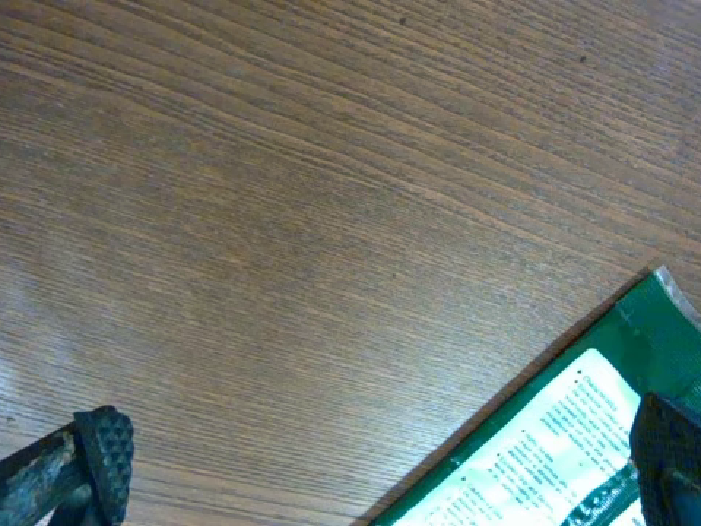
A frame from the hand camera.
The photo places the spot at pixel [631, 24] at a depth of 17.4 cm.
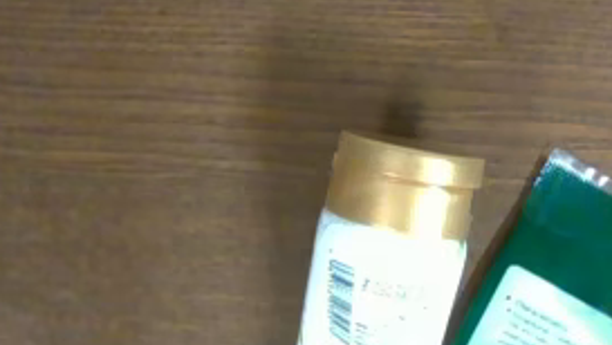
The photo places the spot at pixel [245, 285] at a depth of 27.3 cm.
